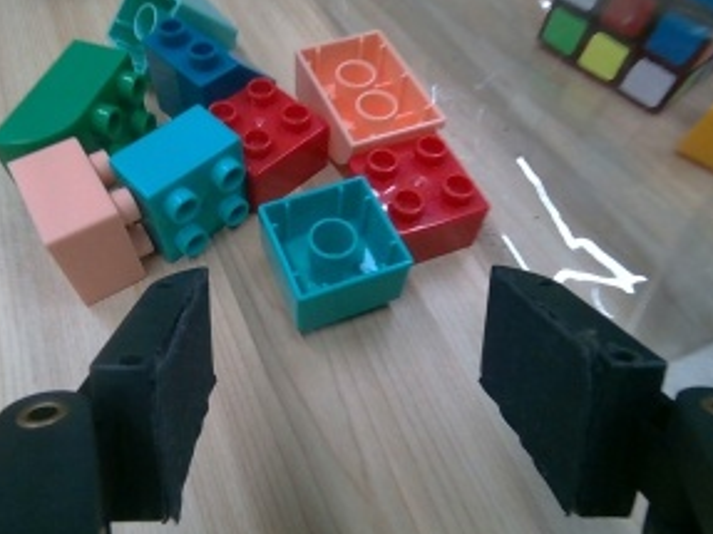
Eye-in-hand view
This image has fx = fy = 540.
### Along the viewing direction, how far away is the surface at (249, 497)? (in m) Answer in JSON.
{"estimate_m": 0.13}

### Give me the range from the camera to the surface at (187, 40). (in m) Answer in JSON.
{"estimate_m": 0.17}

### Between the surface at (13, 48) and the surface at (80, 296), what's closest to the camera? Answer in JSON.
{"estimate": "surface at (80, 296)"}

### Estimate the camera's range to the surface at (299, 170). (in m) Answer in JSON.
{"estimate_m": 0.17}

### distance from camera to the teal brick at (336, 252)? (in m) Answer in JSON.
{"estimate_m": 0.15}

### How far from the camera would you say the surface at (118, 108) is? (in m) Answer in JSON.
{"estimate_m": 0.16}

